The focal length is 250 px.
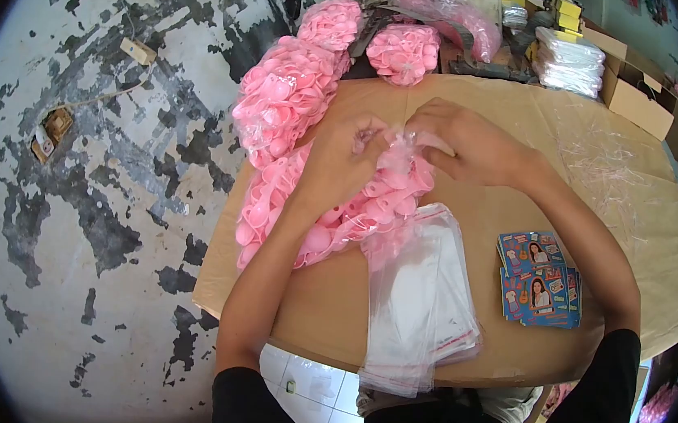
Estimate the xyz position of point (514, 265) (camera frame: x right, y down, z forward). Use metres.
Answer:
(0.210, 0.067, 0.242)

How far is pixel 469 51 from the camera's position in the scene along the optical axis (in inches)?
18.75

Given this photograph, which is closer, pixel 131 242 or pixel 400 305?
pixel 400 305

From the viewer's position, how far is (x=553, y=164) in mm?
298

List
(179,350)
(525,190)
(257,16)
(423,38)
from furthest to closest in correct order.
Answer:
(257,16) → (179,350) → (423,38) → (525,190)

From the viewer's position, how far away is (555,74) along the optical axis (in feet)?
1.209

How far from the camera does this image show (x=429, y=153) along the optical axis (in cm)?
25.5

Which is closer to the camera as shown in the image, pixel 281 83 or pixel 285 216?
pixel 285 216

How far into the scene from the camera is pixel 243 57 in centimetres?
100.7

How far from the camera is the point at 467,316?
0.232 meters

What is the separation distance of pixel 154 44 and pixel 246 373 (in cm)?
106.7

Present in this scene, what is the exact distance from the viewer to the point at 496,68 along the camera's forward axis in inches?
17.63

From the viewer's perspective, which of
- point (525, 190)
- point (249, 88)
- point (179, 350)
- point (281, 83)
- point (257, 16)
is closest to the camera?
point (525, 190)

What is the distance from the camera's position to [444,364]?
221 mm

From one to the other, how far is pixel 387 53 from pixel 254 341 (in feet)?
2.024

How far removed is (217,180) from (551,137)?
45.71 inches

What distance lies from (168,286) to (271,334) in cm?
77.3

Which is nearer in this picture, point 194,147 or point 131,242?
point 131,242

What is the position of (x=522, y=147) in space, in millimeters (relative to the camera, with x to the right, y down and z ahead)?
(179, -62, 191)

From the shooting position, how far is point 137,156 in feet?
2.154

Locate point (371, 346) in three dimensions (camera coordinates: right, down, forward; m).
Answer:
(0.038, 0.160, 0.263)

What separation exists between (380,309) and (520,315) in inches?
6.80

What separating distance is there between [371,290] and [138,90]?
3.152 feet
